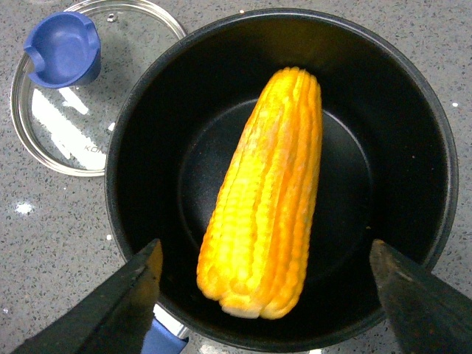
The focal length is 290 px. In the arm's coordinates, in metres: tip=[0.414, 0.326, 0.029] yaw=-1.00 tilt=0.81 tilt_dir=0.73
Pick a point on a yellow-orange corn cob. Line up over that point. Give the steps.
Yellow-orange corn cob: pixel (251, 269)
Spot straight below the gripper: (266, 251)
Offset right in the picture ≈ -0.008 m
Offset up in the picture ≈ -0.008 m
Picture right, in the arm's axes = (cos(yaw), sin(yaw)) = (cos(-1.00), sin(-1.00)) = (0.540, -0.841)
Picture up, in the arm's axes = (-sin(yaw), cos(yaw)) = (0.841, 0.540)
Move = offset right · picture right + offset up · picture up = -0.008 · (0.540, -0.841) + (-0.008) · (0.841, 0.540) = (-0.011, 0.002) m
Goal = tip + move = (0.414, 0.326) + (-0.011, 0.002) = (0.403, 0.328) m
Distance to move = √((-0.011)² + 0.002²) = 0.011 m
Lined up before the move (within 0.02 m)? 0.011 < 0.02, so yes
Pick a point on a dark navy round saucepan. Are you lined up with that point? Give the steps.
Dark navy round saucepan: pixel (387, 189)
Spot straight below the gripper: (266, 251)
Offset right in the picture ≈ 0.079 m
Offset up in the picture ≈ 0.043 m
Picture right, in the arm's axes = (cos(yaw), sin(yaw)) = (cos(-1.00), sin(-1.00)) = (0.540, -0.841)
Picture up, in the arm's axes = (-sin(yaw), cos(yaw)) = (0.841, 0.540)
Move = offset right · picture right + offset up · picture up = 0.079 · (0.540, -0.841) + 0.043 · (0.841, 0.540) = (0.079, -0.043) m
Goal = tip + move = (0.414, 0.326) + (0.079, -0.043) = (0.493, 0.283) m
Distance to move = √(0.079² + (-0.043)²) = 0.090 m
Lined up (within 0.02 m)? 0.090 ≥ 0.02, so no
